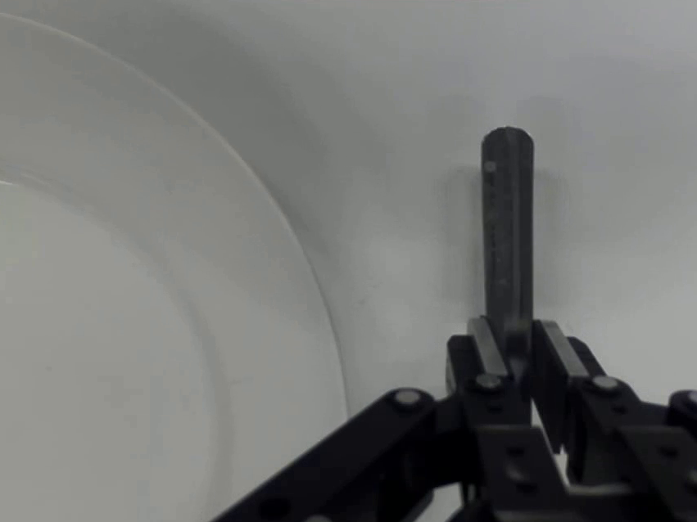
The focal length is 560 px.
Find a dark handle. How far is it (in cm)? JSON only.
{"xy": [509, 225], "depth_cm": 16.5}
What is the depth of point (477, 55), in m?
0.180
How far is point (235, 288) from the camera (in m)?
0.170
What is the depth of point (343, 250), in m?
0.185
